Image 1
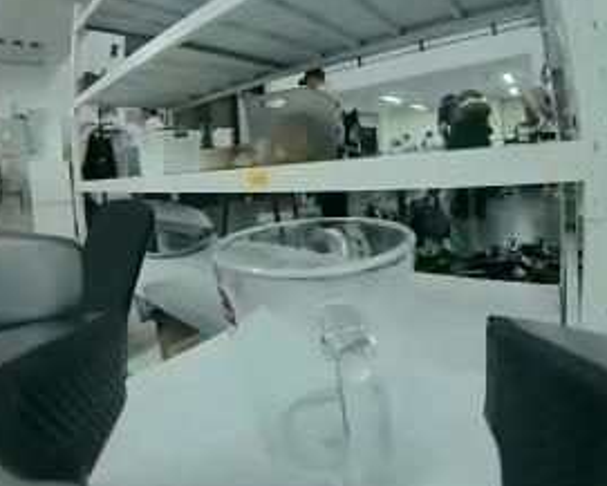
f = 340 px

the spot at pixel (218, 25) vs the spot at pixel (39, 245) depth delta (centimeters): 70
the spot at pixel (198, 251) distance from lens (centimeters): 164
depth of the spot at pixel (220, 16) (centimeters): 66
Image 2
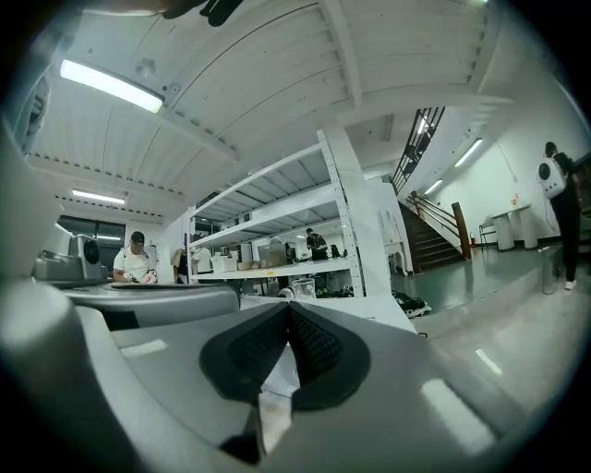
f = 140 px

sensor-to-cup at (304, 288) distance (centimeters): 45
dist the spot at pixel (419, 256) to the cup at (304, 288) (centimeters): 353
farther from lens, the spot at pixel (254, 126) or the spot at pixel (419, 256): spot at pixel (419, 256)
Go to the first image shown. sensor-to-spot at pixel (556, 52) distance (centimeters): 64
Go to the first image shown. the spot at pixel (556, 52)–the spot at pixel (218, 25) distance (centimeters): 90
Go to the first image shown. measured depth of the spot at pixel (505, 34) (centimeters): 418
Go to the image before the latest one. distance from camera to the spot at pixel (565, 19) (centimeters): 30
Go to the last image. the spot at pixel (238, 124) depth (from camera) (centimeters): 153
